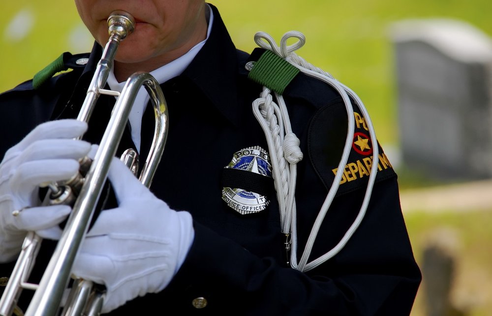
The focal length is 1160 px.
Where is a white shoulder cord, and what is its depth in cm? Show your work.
Pixel: (294, 155)
Opposite edges: (288, 33), (322, 262)
Size in the image = sqrt((322 - 288)**2 + (262 - 33)**2) = 232 px
Physical size ~ 25.0 cm
Depth = focal length * physical size / size in the image = 1160 * 25.0 / 232 = 125.0 cm
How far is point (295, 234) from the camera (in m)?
1.229
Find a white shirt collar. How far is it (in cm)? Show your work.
Pixel: (160, 79)
Opposite edges: (129, 120), (212, 12)
Size in the image = sqrt((212 - 129)**2 + (120 - 12)**2) = 136 px
Physical size ~ 15.4 cm
Depth = focal length * physical size / size in the image = 1160 * 15.4 / 136 = 131.4 cm
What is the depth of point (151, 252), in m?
1.111
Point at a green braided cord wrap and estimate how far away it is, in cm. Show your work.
Pixel: (273, 72)
Opposite edges: (253, 66), (293, 77)
Size in the image = sqrt((293 - 253)**2 + (77 - 66)**2) = 41 px
Physical size ~ 4.8 cm
Depth = focal length * physical size / size in the image = 1160 * 4.8 / 41 = 135.8 cm
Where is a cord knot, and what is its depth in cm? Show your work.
Pixel: (292, 149)
Opposite edges: (289, 132), (294, 163)
Size in the image = sqrt((294 - 289)**2 + (163 - 132)**2) = 31 px
Physical size ~ 3.3 cm
Depth = focal length * physical size / size in the image = 1160 * 3.3 / 31 = 123.5 cm
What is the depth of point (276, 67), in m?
1.331
